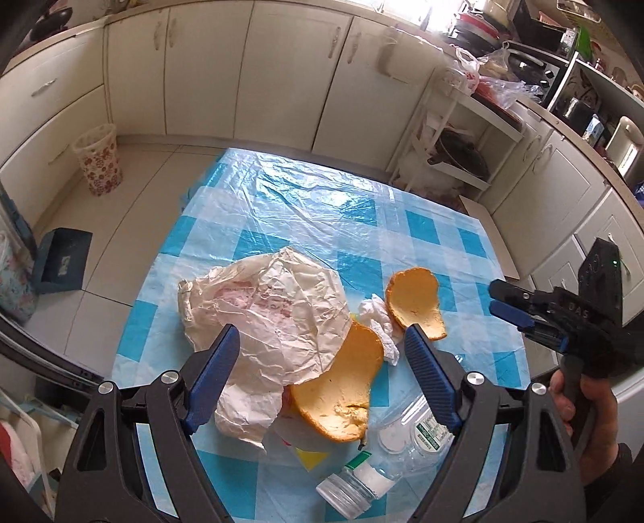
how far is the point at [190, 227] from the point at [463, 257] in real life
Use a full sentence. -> The point at [463, 257] and the point at [190, 227] are 0.383 m apart.
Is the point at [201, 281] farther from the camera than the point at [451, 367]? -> yes
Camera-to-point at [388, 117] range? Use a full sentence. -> Measured from the camera, the point at [388, 117] is 0.881 m away.
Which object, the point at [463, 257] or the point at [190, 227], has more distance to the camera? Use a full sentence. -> Comparing the point at [190, 227] and the point at [463, 257], the more distant object is the point at [463, 257].
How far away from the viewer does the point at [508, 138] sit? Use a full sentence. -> The camera depth at the point at [508, 138] is 0.700 m.
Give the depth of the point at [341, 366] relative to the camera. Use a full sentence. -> The camera is separated from the point at [341, 366] by 0.181 m.
